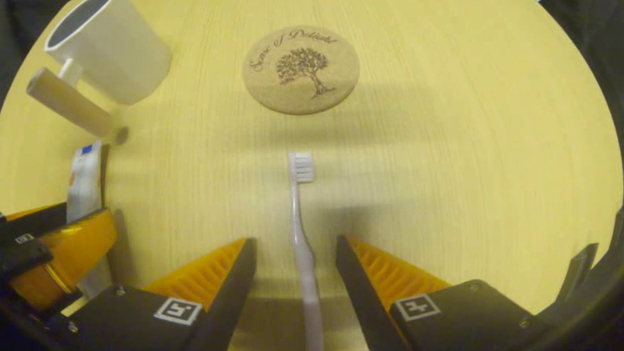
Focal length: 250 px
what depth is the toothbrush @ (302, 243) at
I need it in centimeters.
14.7 centimeters
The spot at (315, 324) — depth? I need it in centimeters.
13.1 centimeters
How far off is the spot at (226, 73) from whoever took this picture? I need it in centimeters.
17.6 centimeters
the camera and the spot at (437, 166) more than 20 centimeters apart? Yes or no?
no
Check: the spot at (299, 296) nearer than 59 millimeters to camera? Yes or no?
no
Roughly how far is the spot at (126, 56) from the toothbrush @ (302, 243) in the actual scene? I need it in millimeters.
186 millimeters
